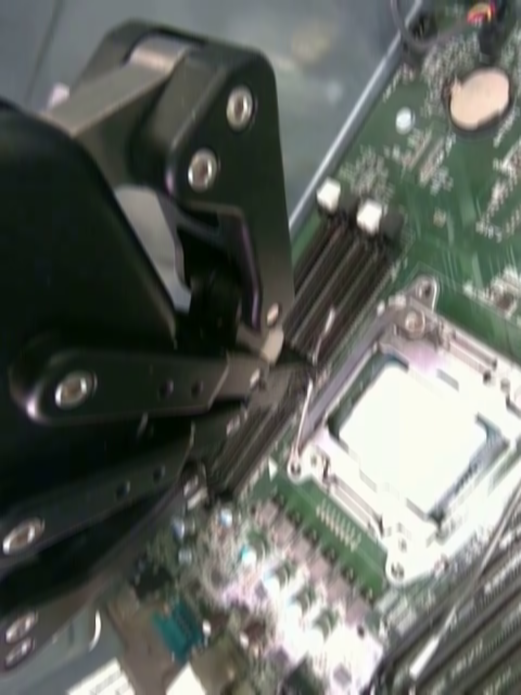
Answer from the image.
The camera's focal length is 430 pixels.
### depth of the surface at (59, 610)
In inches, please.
3.3 in.

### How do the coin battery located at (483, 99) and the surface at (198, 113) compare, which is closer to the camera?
The surface at (198, 113).

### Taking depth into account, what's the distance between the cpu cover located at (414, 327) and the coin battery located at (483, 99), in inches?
3.3 in.

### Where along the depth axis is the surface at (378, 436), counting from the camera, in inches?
6.5 in.

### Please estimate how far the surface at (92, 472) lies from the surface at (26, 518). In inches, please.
0.5 in.

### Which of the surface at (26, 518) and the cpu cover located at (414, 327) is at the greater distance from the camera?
The cpu cover located at (414, 327).

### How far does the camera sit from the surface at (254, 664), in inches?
7.8 in.

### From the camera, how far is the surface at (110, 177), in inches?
2.7 in.

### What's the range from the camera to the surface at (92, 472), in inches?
3.0 in.

